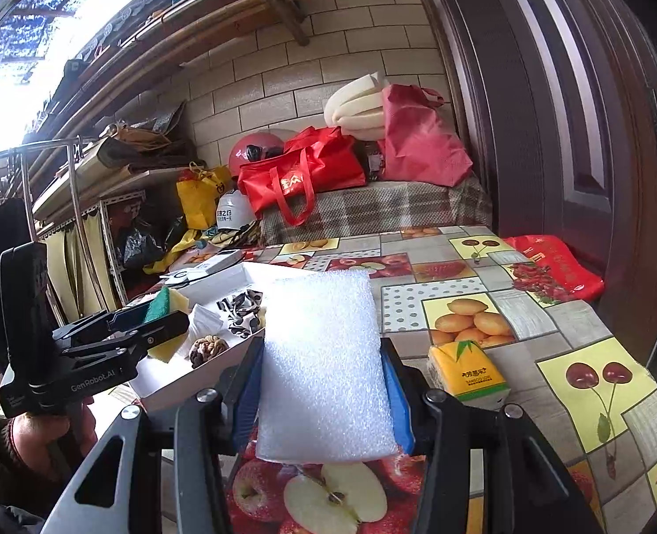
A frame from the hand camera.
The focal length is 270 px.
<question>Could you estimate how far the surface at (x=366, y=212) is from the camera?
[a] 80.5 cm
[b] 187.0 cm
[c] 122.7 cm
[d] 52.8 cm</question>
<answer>[a]</answer>
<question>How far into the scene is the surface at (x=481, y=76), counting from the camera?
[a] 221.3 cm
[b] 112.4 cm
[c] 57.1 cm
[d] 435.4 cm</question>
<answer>[c]</answer>
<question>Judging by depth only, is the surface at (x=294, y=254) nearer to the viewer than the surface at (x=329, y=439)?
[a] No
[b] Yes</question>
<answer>[a]</answer>
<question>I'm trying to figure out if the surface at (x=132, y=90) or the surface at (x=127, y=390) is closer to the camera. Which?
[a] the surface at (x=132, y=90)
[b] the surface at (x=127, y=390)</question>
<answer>[b]</answer>
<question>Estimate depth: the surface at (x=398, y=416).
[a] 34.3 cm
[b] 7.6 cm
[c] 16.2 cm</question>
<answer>[b]</answer>
